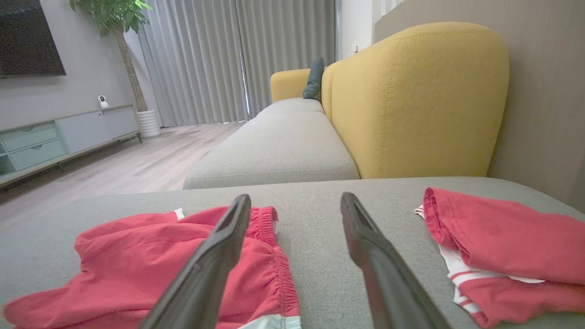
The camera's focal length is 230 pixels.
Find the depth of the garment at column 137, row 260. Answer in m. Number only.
0.23
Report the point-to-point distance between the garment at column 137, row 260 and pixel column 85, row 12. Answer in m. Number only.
3.76
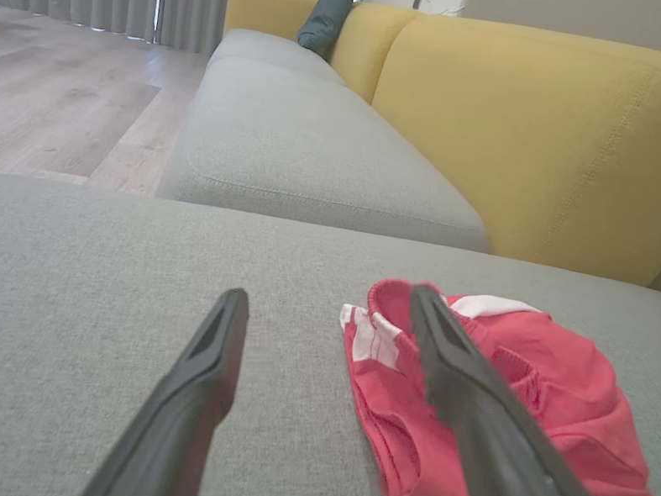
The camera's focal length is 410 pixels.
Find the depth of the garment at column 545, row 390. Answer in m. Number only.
0.23
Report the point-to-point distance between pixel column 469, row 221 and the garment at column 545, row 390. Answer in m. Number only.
0.53
